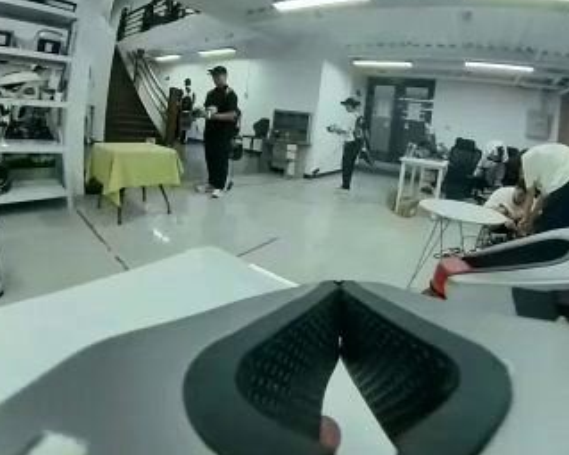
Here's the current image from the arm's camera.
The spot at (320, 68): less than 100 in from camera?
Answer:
no
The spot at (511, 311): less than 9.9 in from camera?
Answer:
yes
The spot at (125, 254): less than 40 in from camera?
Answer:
no
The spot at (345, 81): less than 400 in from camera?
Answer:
yes
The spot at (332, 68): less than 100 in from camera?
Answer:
no
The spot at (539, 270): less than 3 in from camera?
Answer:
no
